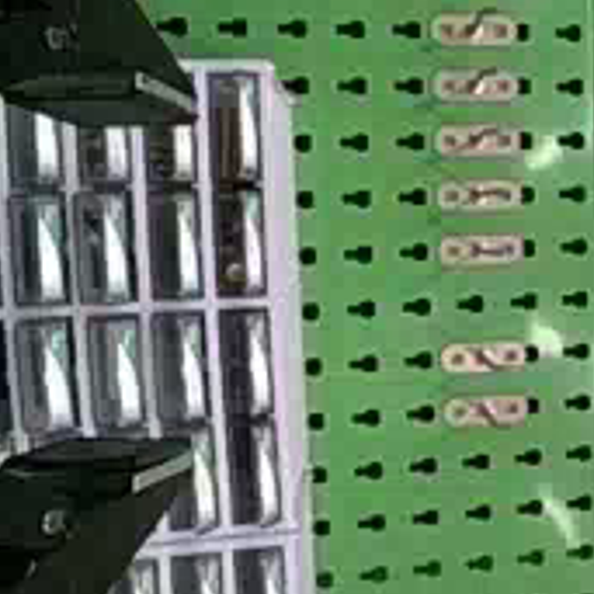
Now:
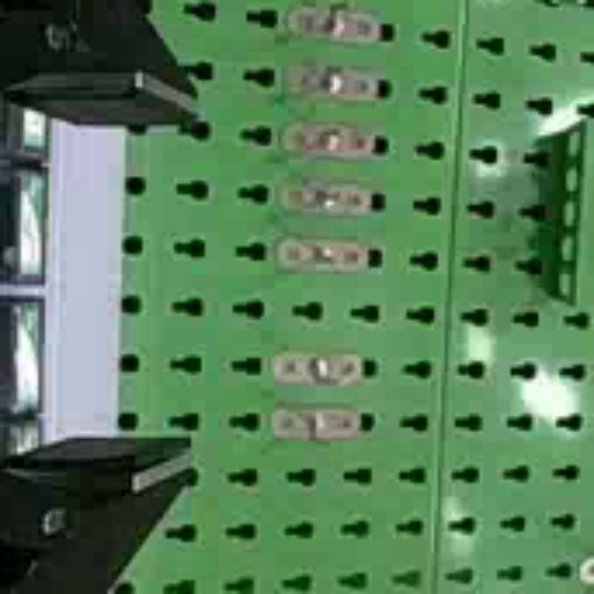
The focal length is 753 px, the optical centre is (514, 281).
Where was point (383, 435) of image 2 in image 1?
[549, 417]
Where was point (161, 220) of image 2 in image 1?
[330, 230]
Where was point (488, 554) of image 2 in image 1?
out of view
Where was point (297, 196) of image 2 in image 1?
[452, 196]
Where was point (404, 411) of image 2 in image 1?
[566, 392]
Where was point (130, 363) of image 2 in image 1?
[313, 366]
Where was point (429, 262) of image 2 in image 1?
[578, 247]
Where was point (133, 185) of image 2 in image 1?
[303, 200]
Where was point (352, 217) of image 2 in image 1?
[504, 211]
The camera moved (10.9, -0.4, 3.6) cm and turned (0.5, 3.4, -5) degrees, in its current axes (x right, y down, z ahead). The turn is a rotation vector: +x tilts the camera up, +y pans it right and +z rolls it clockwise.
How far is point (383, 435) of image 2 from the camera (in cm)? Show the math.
Same point in image 1: (549, 417)
Lens distortion: small
Without the rotation = (549, 417) rotated by (-0.5, -3.4, 5) degrees = (492, 424)
Shift in x = 492 − 383 = 109 px
Pixels from centre = 492 − 514 = -22 px
Depth = (focal length × move right − pixels from centre × move ahead) ÷ shift = (753 × 10.9 − (-22) × 3.6) ÷ 109 = (8207.7 − (-79.2)) ÷ 109 = 8286.9 ÷ 109 = 76.0 cm
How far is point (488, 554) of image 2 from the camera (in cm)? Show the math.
Same point in image 1: out of view, so can't triangulate
Estimated depth ≈ 79.6 cm
